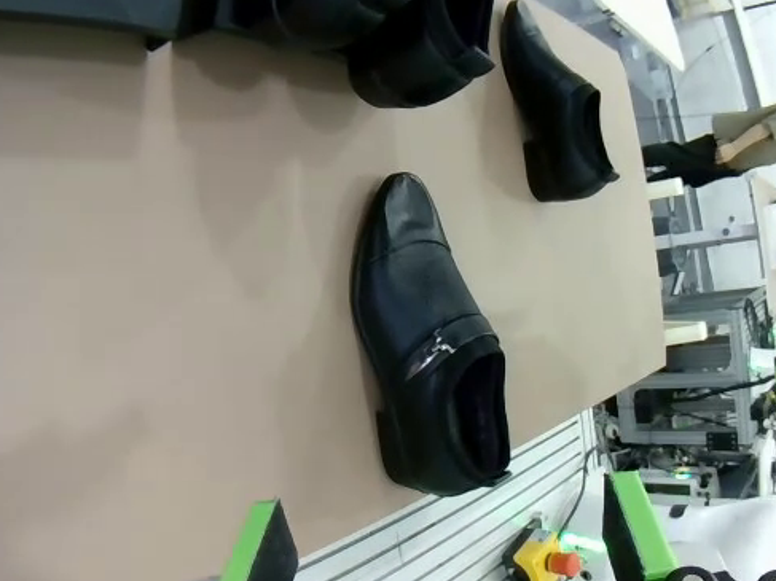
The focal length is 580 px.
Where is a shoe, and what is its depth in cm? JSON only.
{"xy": [431, 344], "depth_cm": 44.0}
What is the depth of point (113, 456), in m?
0.315
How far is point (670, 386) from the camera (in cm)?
259.5
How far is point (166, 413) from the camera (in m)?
0.345
